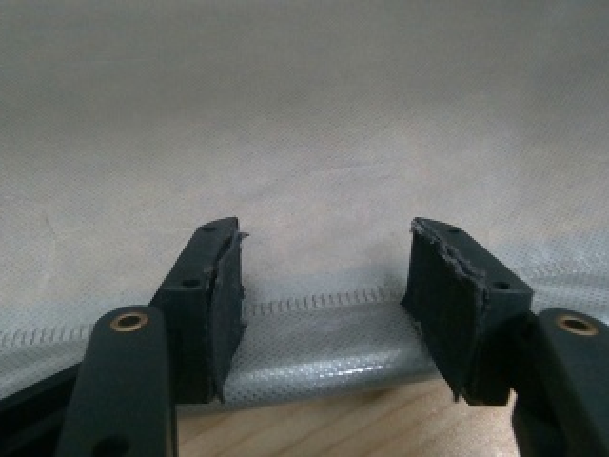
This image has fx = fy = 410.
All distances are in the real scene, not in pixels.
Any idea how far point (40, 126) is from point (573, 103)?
19.0 centimetres.
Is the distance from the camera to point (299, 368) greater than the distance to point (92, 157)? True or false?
False.
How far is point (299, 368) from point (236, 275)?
2.8 centimetres.
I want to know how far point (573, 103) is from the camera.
15.5 centimetres.
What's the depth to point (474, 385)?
7.1 centimetres.
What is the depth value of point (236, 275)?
8.8 centimetres.
